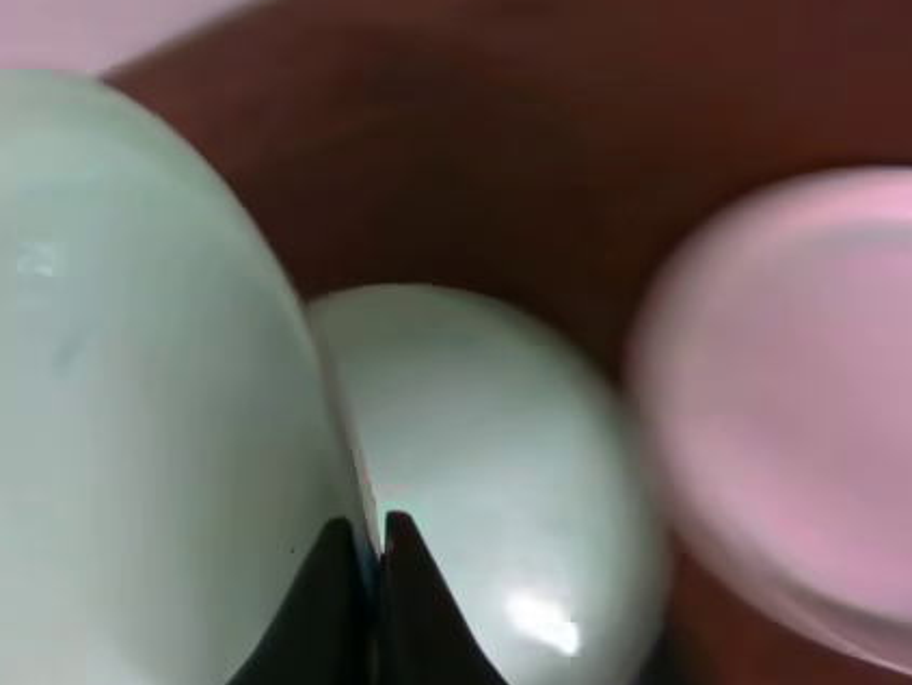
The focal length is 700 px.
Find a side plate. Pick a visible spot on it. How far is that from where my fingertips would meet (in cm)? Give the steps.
Where the fingertips would meet: at (355, 574), depth ≈ 9.5 cm
Side plate: at (861, 396), depth ≈ 26.9 cm
Forward = object depth − fingertip depth = 26.9 − 9.5 = 17.4 cm
Right of the fingertips ≈ 19.6 cm
Down from the fingertips ≈ -0.4 cm
Straight-line distance = √(forward² + right² + down²) = √(17.4² + 19.6² + (-0.4)²) = 26.2 cm
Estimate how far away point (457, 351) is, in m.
0.31
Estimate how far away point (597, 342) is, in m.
0.31
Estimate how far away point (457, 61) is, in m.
0.38
